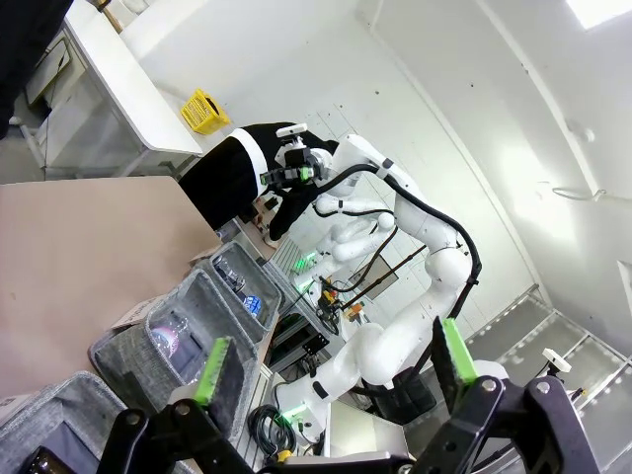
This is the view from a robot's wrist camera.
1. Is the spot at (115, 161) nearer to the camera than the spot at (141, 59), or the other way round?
the spot at (141, 59)
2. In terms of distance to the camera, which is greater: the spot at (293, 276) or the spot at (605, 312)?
the spot at (605, 312)
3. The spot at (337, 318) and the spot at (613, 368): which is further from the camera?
the spot at (613, 368)
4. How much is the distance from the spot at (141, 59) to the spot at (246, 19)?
approximately 0.81 m
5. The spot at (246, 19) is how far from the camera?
approximately 2.06 m
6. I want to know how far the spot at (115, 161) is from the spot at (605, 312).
approximately 4.61 m
